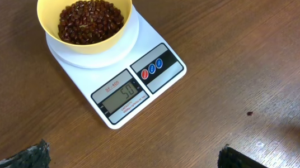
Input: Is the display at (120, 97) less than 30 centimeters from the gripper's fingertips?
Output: Yes.
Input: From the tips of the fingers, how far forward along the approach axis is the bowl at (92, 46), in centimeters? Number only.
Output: 14.9
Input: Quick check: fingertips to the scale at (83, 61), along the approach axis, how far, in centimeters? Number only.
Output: 18.3
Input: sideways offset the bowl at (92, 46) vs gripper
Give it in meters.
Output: left by 0.053
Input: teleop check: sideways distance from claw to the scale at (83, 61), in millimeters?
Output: left by 76
